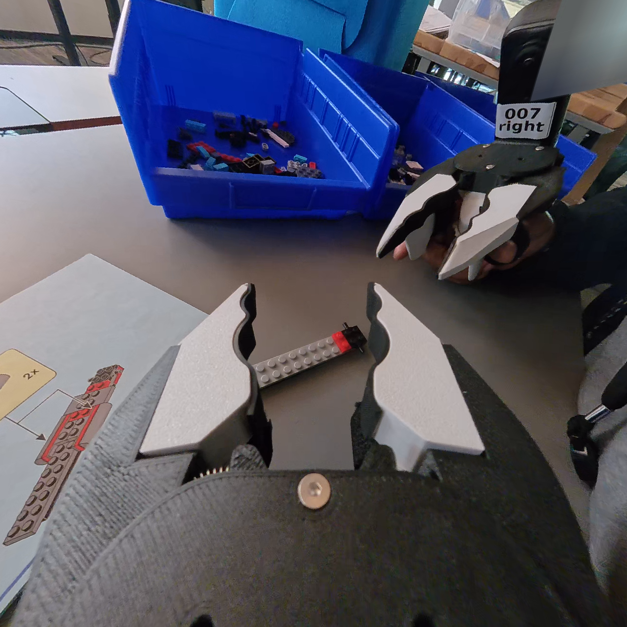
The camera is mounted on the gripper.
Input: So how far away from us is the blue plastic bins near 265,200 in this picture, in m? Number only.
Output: 0.241
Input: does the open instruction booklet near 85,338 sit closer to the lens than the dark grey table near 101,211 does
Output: Yes
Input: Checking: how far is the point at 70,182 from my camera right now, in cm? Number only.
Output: 24.2
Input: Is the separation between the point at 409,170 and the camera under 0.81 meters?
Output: Yes
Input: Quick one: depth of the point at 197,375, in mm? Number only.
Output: 80
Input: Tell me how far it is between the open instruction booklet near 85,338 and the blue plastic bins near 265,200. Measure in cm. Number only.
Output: 17.2
